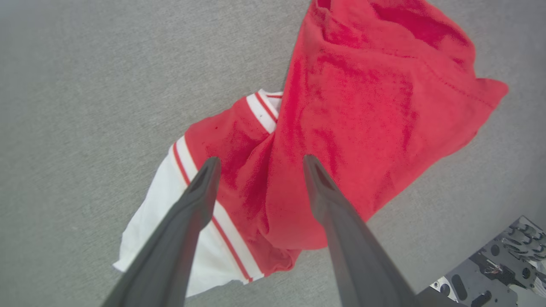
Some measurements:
Measured in 3D, the distance from the spot at x=135, y=154 to the spot at x=292, y=42 is 7.7 inches.
The estimated depth of the spot at x=199, y=48 from the camera is 8.6 inches.
As the crow flies, the spot at x=47, y=117 to the spot at x=318, y=17 is 11.7 inches.
